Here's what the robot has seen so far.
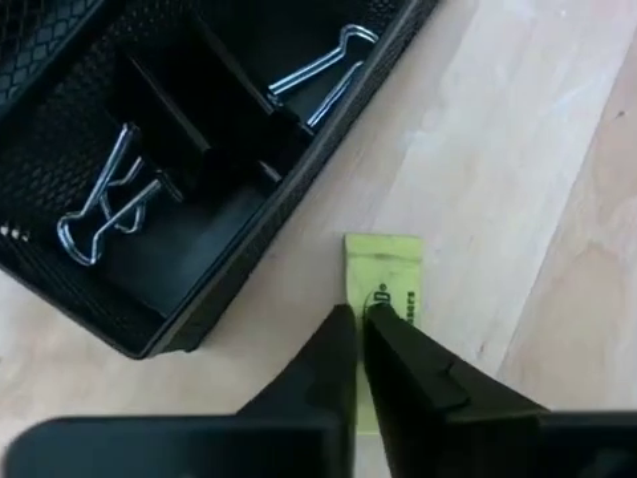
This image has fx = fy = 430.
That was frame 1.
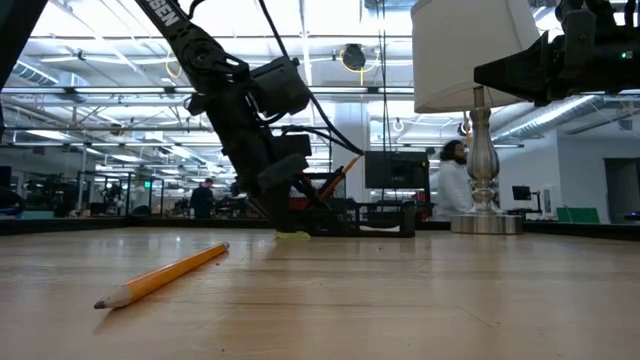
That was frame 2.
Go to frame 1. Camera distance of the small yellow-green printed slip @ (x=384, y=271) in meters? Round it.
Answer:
Estimated at 0.10 m.
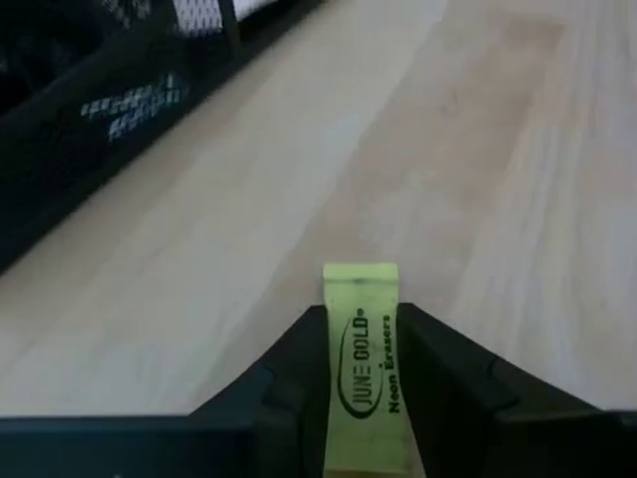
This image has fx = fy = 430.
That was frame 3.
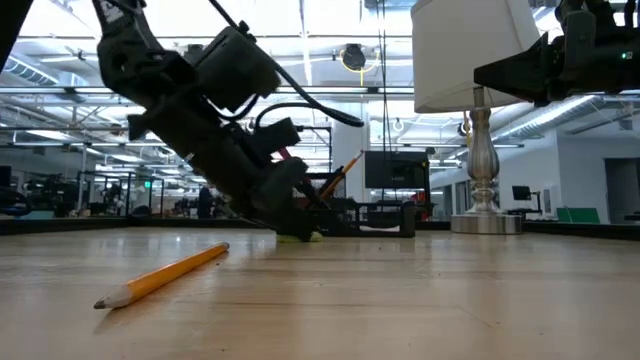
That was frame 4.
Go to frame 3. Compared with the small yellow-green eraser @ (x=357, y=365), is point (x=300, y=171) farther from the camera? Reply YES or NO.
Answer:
YES.
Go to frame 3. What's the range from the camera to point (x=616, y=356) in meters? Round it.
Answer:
About 0.10 m.
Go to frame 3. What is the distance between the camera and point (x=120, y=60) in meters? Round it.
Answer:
Around 0.13 m.
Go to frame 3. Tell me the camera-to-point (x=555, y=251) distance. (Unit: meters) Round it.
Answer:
It's roughly 0.12 m from the lens.
